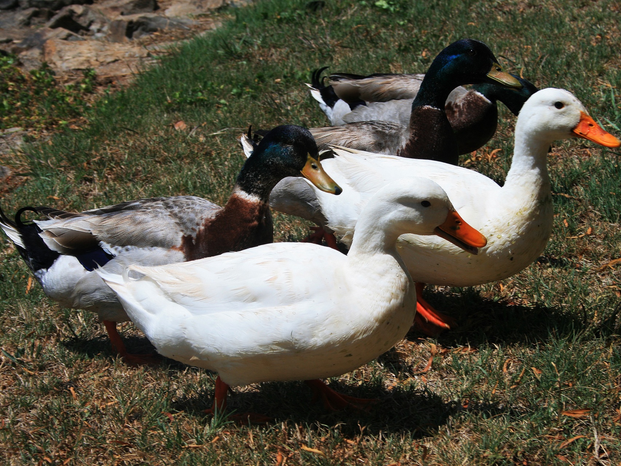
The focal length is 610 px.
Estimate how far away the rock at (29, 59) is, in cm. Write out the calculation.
Endpoints: (19, 61), (43, 53)
Real size ≈ 30.9 cm
Size in the image = √((43 − 19)² + (61 − 53)²) = 25 px
Distance = focal length × real size / size in the image = 610 × 30.9 / 25 = 754.0 cm
